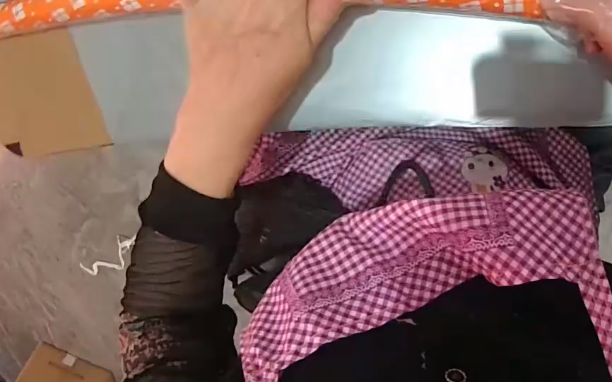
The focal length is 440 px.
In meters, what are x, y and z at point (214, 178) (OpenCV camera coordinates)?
(-0.062, -0.009, 0.293)

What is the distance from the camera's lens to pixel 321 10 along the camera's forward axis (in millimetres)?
249

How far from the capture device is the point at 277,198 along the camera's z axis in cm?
40.3

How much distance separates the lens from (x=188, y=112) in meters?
0.279

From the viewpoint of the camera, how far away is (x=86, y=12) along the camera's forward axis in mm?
273

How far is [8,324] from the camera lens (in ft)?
4.789

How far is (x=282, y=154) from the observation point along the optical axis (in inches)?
15.46

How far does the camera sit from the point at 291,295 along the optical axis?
254mm

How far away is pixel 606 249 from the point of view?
34.36 inches

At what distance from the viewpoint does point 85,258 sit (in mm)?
1197

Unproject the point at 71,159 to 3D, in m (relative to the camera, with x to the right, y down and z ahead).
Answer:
(-0.600, -0.080, 0.996)
